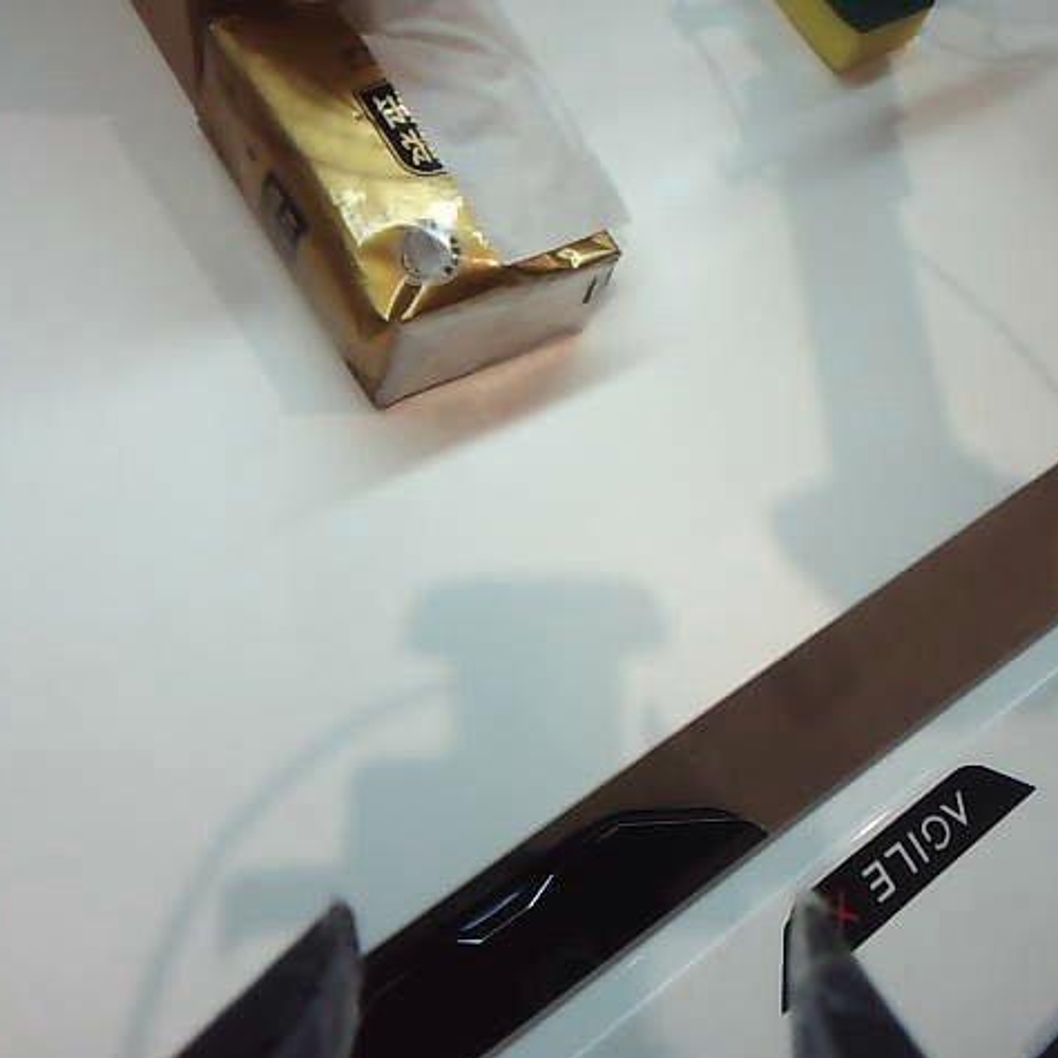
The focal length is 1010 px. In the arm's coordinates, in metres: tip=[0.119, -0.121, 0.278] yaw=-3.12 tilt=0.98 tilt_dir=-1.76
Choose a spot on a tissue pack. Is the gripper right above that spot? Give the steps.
Tissue pack: at (396, 213)
Spot straight below the gripper: (378, 993)
Gap right in the picture ≈ -0.037 m
Gap up in the picture ≈ 0.244 m
Picture right, in the arm's axes = (cos(yaw), sin(yaw)) = (cos(-3.12), sin(-3.12)) = (-1.000, -0.022)
Picture up, in the arm's axes = (-sin(yaw), cos(yaw)) = (0.022, -1.000)
Move = gap right · picture right + gap up · picture up = -0.037 · (-1.000, -0.022) + 0.244 · (0.022, -1.000) = (0.042, -0.243) m
Goal = tip + move = (0.119, -0.121) + (0.042, -0.243) = (0.161, -0.364) m
Distance to move = √(0.042² + (-0.243)²) = 0.247 m
Lined up (within 0.02 m)? 0.247 ≥ 0.02, so no
